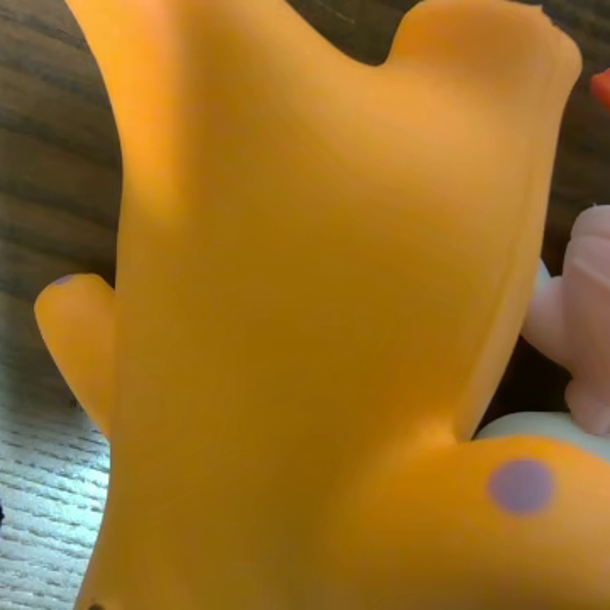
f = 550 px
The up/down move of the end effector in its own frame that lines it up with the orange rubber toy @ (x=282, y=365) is 3.3 centimeters up.
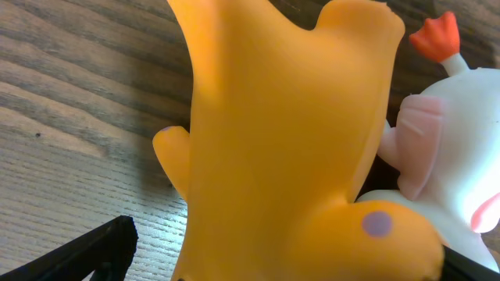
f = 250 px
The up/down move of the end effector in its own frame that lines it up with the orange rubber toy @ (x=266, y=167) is 3.4 centimeters up.
